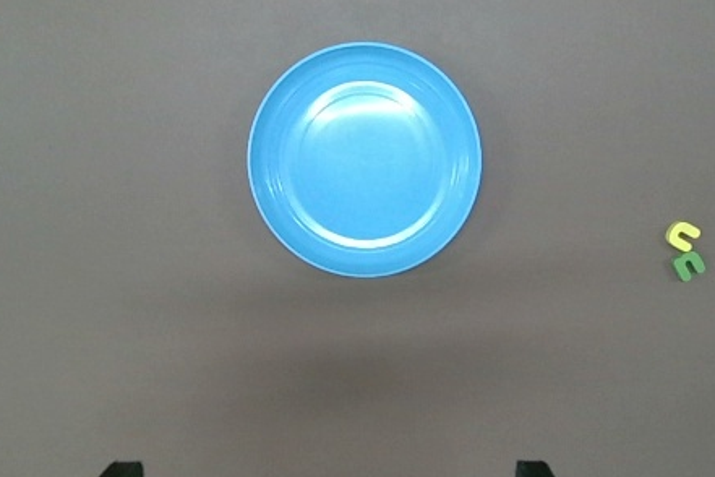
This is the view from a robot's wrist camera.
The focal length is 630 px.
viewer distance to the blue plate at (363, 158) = 547 mm
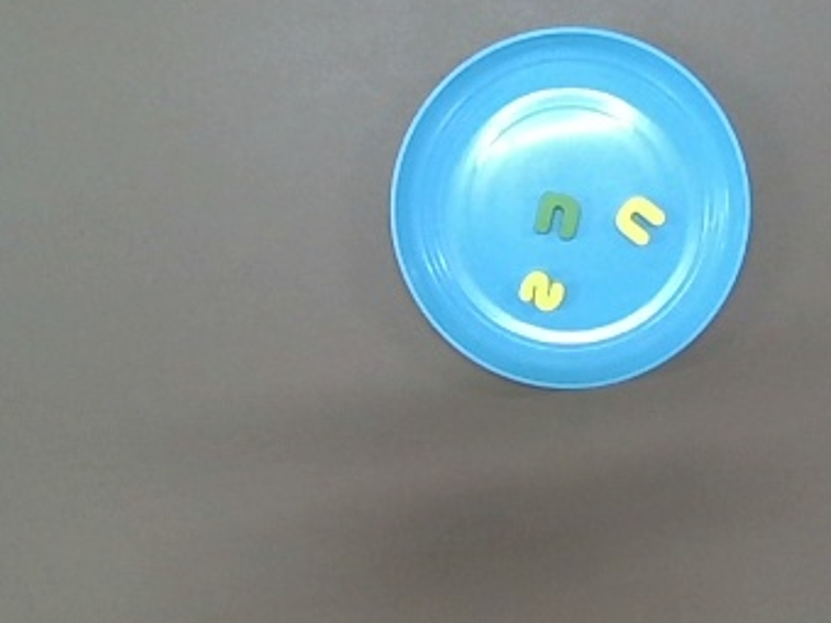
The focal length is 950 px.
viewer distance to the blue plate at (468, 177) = 533 mm
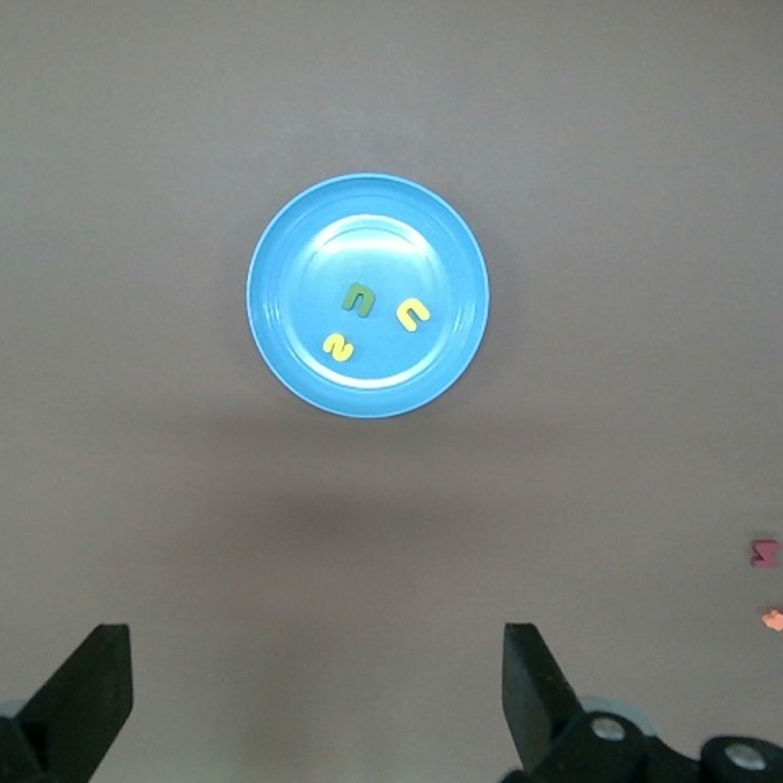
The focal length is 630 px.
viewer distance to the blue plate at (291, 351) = 535 mm
